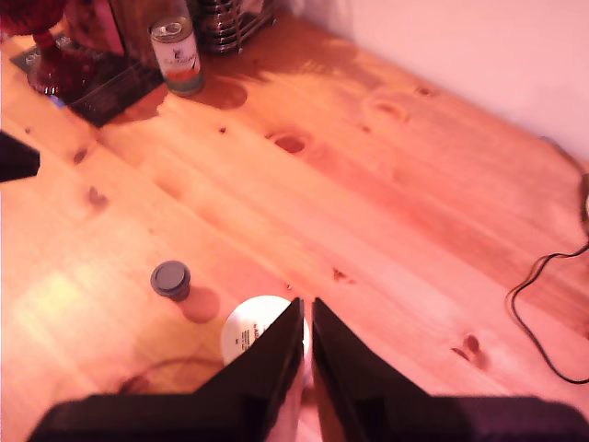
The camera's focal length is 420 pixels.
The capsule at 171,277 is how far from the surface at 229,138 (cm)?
~21.8 cm
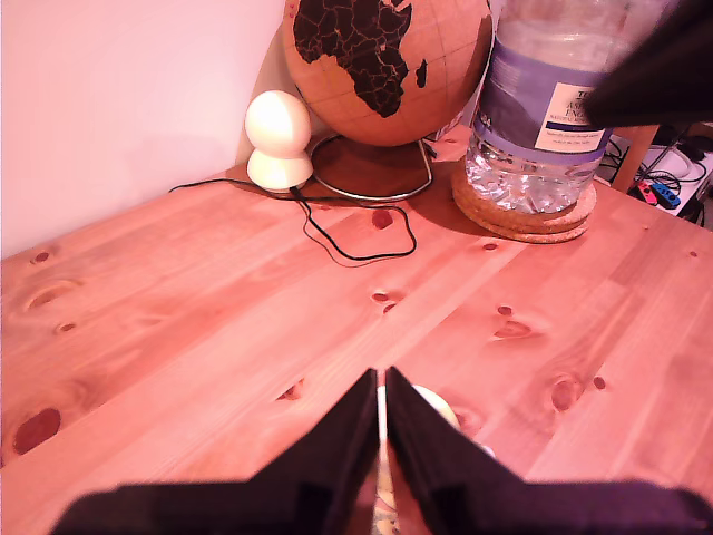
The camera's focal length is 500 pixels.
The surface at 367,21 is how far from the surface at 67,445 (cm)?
~45.2 cm
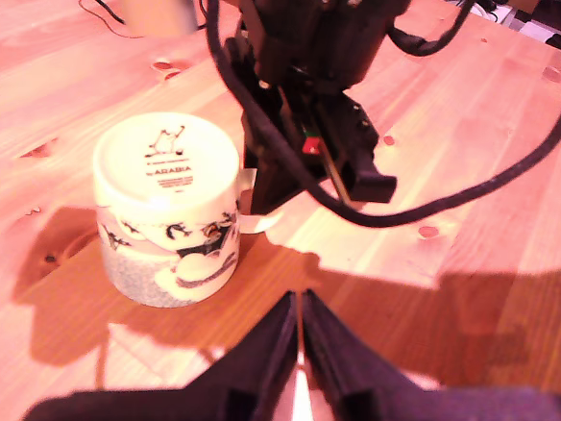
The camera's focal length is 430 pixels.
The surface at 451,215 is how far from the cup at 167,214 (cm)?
~23.0 cm
